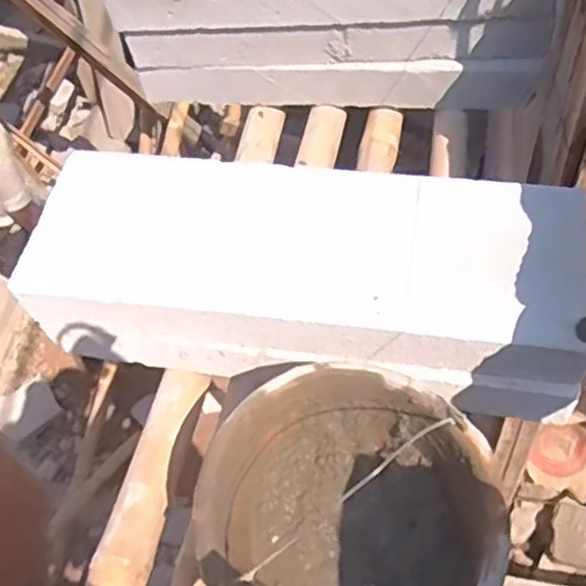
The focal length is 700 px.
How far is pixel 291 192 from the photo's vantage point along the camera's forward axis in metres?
0.779

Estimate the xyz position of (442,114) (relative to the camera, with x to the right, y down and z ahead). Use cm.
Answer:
(21.8, -26.0, 100.4)

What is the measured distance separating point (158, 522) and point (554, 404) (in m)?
0.434

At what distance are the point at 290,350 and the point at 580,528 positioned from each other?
2.313m

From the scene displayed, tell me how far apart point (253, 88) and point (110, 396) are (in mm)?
1918

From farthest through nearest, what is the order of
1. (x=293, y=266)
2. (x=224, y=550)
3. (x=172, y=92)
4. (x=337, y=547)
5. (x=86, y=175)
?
(x=172, y=92)
(x=86, y=175)
(x=293, y=266)
(x=337, y=547)
(x=224, y=550)

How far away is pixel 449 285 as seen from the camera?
2.281ft

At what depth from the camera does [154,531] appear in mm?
769

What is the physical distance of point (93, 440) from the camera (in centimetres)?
273.7

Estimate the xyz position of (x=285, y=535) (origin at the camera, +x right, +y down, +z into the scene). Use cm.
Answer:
(-0.6, 21.6, 64.6)

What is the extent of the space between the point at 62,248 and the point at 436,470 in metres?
0.458

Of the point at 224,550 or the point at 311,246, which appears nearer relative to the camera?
the point at 224,550

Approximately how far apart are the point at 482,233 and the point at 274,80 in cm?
44.6

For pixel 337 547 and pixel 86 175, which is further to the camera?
pixel 86 175

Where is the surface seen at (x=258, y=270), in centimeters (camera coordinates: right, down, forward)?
(-3.5, -2.3, 72.8)

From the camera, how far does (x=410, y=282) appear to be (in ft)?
2.305

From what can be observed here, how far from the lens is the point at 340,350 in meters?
0.719

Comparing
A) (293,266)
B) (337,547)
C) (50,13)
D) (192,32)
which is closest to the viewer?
(337,547)

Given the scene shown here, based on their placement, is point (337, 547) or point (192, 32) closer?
point (337, 547)

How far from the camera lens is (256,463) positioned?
665 millimetres

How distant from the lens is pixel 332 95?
40.25 inches

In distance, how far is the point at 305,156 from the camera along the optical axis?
992 mm

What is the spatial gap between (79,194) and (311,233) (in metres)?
0.270
